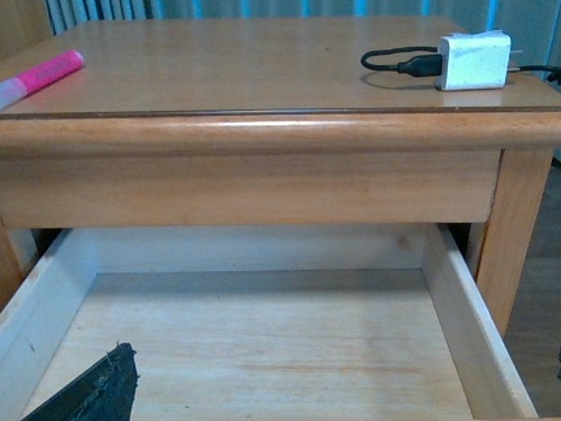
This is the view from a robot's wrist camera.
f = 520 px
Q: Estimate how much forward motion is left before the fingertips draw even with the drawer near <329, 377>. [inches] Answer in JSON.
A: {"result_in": 9.0}
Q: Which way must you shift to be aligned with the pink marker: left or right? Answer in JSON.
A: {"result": "left"}
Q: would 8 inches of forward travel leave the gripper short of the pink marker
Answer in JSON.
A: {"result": true}
